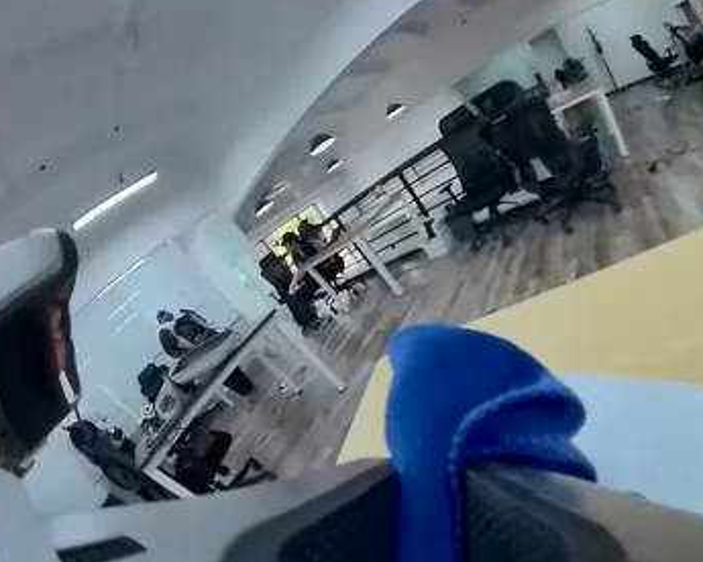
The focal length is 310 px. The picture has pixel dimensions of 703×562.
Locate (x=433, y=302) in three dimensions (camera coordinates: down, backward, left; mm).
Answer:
(166, -2345, -630)

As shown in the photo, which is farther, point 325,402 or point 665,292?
point 325,402

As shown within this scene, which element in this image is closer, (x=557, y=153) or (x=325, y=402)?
(x=557, y=153)

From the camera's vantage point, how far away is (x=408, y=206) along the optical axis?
334.4 centimetres

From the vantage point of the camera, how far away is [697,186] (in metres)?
1.096

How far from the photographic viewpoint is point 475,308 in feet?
6.057

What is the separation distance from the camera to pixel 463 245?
2.916 metres

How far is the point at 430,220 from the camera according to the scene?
3.074 m

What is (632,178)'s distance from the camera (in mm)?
1708

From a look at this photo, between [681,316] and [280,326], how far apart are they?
81.68 inches

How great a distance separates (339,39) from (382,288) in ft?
8.708

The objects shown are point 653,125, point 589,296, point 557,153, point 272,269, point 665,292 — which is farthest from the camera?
point 272,269

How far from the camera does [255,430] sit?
2782 millimetres

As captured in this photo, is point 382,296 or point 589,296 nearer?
point 589,296

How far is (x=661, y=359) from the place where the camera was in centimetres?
17.2

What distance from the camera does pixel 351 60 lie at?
279.7 centimetres

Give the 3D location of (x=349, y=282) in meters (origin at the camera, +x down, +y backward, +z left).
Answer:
(0.014, -4.473, 0.032)

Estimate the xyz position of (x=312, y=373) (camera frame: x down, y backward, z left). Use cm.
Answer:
(86.2, -289.4, 38.4)

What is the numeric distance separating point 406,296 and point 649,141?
2.912 metres

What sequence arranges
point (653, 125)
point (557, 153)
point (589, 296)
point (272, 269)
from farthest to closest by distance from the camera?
point (272, 269)
point (653, 125)
point (557, 153)
point (589, 296)

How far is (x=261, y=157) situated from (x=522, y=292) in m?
3.924

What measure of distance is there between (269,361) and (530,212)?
2663mm

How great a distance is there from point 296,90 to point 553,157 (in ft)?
9.624
